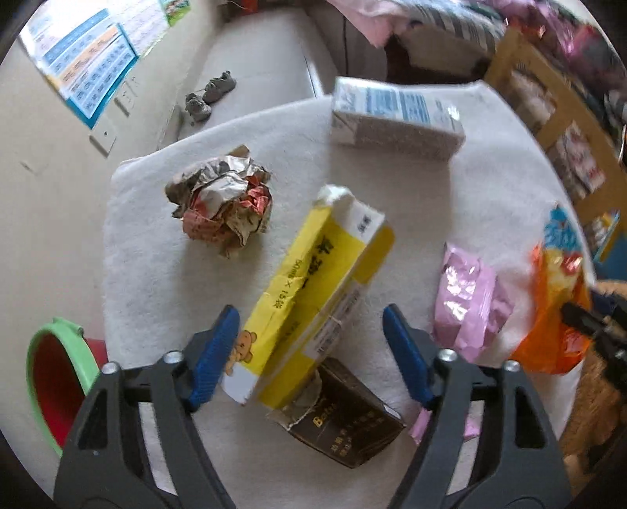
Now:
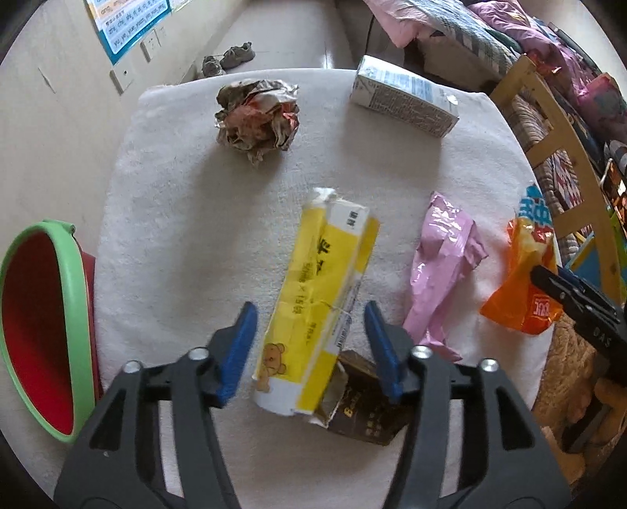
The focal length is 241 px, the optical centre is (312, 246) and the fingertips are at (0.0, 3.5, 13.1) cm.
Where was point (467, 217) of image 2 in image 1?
[489, 275]
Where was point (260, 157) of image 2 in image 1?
[233, 254]
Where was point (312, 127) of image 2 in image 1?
[293, 189]
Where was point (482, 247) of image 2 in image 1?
[507, 303]
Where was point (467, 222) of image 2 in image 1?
[490, 283]
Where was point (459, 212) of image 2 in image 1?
[478, 271]
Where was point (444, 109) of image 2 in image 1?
[446, 130]
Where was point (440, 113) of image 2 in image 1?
[442, 136]
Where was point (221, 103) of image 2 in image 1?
[173, 200]
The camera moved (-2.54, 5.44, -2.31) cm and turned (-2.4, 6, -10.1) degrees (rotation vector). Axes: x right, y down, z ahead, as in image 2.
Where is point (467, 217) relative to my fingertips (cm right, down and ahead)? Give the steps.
In image 1: (489, 275)
Lens distortion: too large to triangulate
Estimated depth ≈ 15.6 cm
Right of the camera ≈ 11.9 cm
Down from the camera ≈ -2.2 cm
From the fingertips = (right, down, depth) - fingertips = (11.9, -2.2, 15.6) - (0.0, 3.5, 13.1) = (11.9, -5.7, 2.5) cm
Would closing now pinch that exact spot? no
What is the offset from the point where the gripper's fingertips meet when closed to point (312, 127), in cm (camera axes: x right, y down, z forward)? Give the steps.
In image 1: (293, 189)
Lens distortion: too large to triangulate
Estimated depth ≈ 20.1 cm
Right of the camera ≈ 0.0 cm
Down from the camera ≈ -10.9 cm
From the fingertips = (right, down, depth) - fingertips = (0.0, -10.9, 20.1) - (0.0, 3.5, 13.1) = (0.0, -14.4, 7.0) cm
Would closing now pinch that exact spot? no
